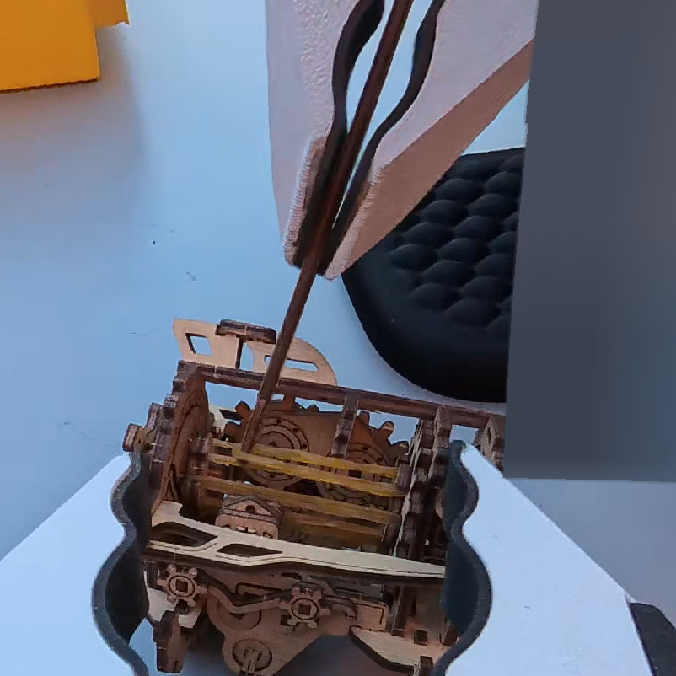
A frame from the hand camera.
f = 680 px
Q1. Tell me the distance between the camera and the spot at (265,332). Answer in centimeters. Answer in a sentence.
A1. The camera sees the spot at (265,332) at a depth of 17.3 centimetres.

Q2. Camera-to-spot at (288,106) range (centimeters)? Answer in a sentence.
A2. From where the picture was taken, the spot at (288,106) is about 14.5 centimetres away.

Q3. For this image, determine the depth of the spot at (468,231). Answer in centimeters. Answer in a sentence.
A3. The spot at (468,231) sits 29.6 centimetres from the camera.

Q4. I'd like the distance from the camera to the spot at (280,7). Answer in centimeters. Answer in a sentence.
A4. The camera sees the spot at (280,7) at a depth of 14.3 centimetres.

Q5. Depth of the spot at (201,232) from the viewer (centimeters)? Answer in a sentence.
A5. The spot at (201,232) lies at roughly 31.3 centimetres from the camera.

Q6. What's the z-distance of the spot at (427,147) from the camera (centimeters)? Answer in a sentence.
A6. Relative to the camera, the spot at (427,147) sits at a depth of 14.4 centimetres.

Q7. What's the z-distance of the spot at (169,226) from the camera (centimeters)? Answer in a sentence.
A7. In camera coordinates, the spot at (169,226) has a depth of 31.4 centimetres.

